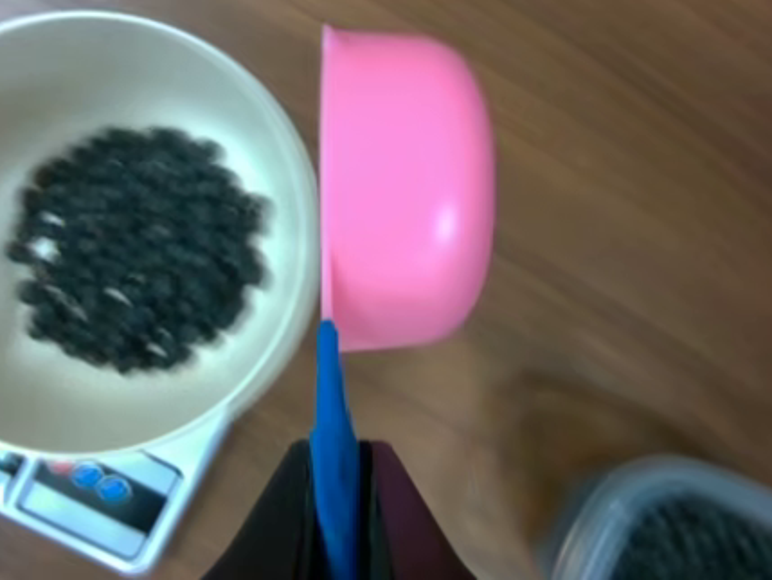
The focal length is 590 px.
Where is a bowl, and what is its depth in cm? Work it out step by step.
Position in the image: (58, 74)
Edge pixels: (80, 11), (80, 456)
Size in pixels = 456 - 11 = 445 px
True size ~ 16.6 cm
Depth = focal length * true size / size in pixels = 590 * 16.6 / 445 = 22.0 cm
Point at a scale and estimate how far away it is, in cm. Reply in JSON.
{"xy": [103, 505], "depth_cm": 29.2}
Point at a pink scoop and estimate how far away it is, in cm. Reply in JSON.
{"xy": [387, 209], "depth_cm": 11.5}
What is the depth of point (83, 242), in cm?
27.2
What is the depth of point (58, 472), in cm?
29.0
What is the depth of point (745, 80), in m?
0.36
